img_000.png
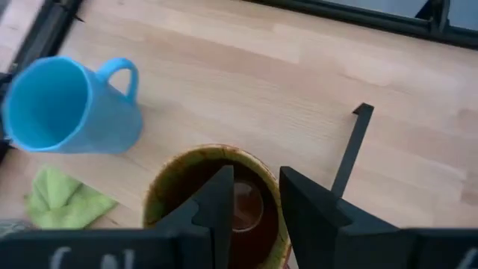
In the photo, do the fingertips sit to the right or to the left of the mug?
right
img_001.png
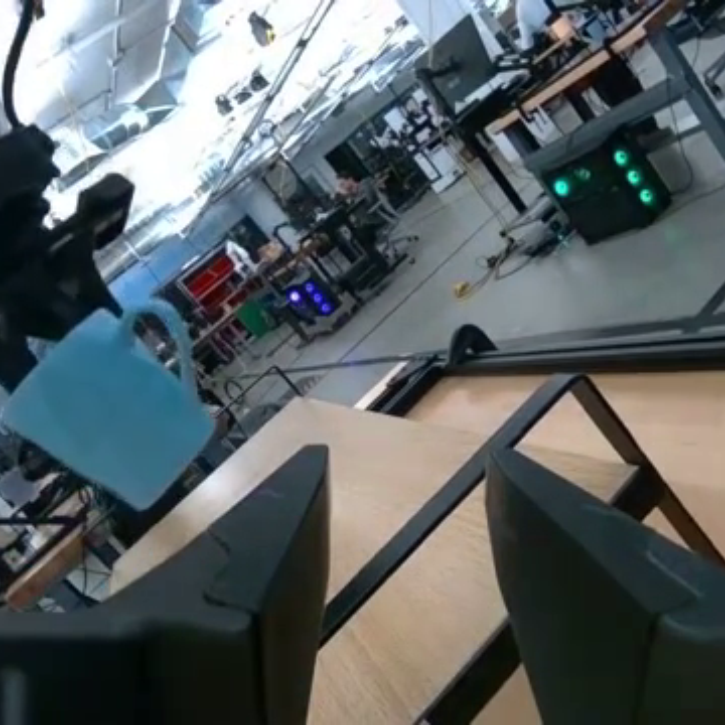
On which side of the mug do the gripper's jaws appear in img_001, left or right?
right
